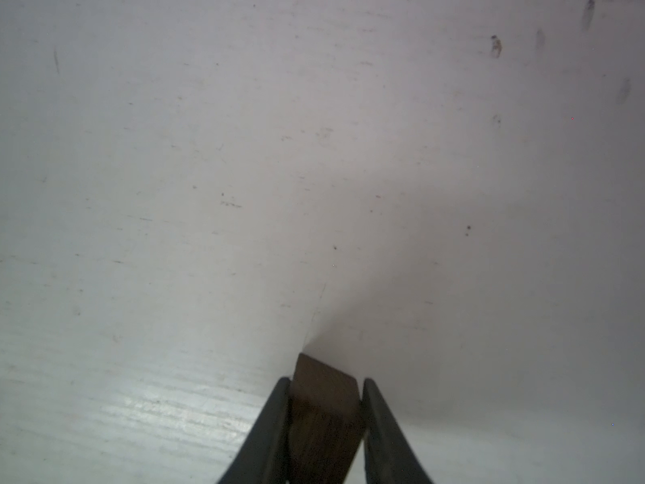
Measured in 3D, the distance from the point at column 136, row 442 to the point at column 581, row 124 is nine inches.
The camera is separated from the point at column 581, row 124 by four inches.
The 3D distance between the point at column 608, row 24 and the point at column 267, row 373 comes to eight inches.
